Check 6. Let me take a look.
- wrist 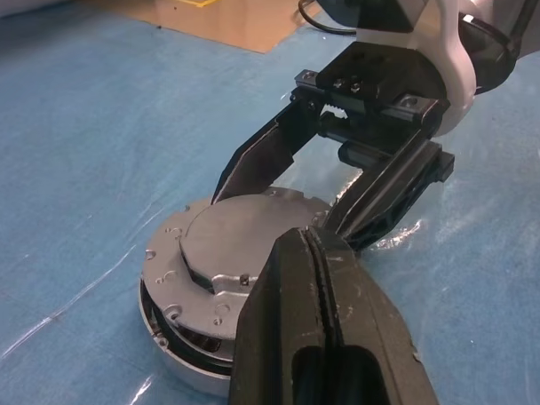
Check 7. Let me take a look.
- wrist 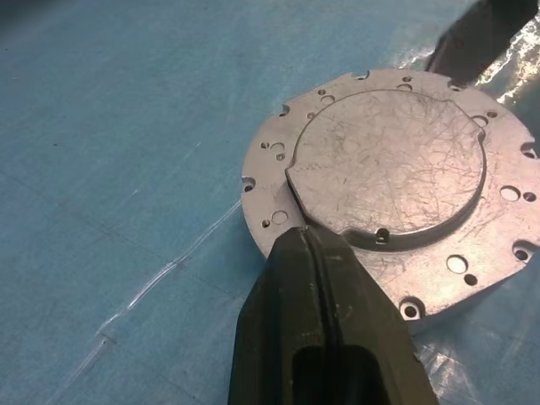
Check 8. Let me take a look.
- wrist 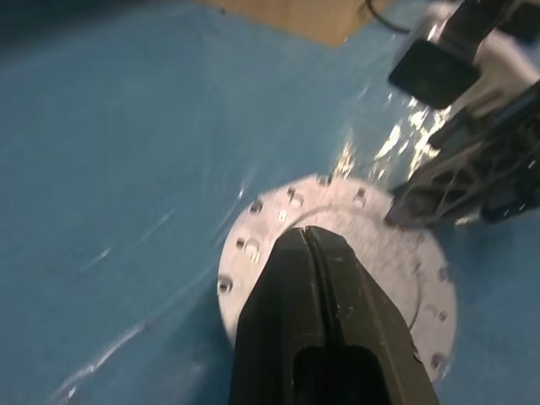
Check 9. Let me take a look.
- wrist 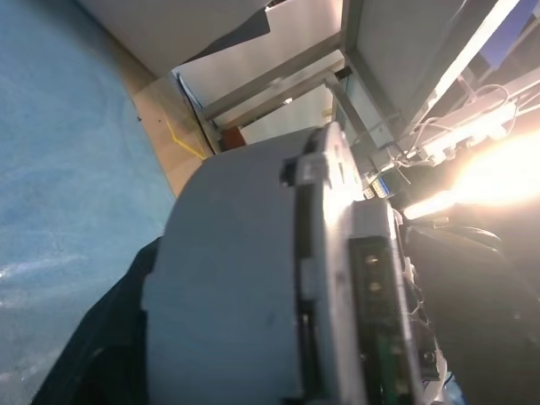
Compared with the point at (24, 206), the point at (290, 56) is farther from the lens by 74.6 centimetres.
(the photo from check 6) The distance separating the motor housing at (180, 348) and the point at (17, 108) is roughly 28.2 centimetres.
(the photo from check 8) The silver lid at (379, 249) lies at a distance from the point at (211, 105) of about 18.0 centimetres.
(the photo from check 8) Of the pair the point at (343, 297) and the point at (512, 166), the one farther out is the point at (512, 166).
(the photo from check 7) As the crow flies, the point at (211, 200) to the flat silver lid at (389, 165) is 7.9 centimetres.
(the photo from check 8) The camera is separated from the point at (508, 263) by 20.0 centimetres.
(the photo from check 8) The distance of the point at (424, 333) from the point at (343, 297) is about 9.8 centimetres.
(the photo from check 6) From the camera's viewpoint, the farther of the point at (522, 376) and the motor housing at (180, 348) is the point at (522, 376).
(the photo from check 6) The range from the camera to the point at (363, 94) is 14.6 centimetres.
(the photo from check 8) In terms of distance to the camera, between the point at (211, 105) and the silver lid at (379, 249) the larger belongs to the point at (211, 105).
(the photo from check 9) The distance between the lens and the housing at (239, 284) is 6.0 centimetres.
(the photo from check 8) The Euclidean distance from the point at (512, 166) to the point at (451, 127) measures 5.9 centimetres.
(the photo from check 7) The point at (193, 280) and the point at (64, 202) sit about 7.8 centimetres from each other.
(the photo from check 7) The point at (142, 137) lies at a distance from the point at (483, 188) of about 15.4 centimetres.
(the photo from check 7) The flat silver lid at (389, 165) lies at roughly 10.7 centimetres from the camera.
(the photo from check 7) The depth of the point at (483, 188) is 10.5 centimetres.
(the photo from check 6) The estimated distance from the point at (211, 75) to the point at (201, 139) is 11.5 centimetres.
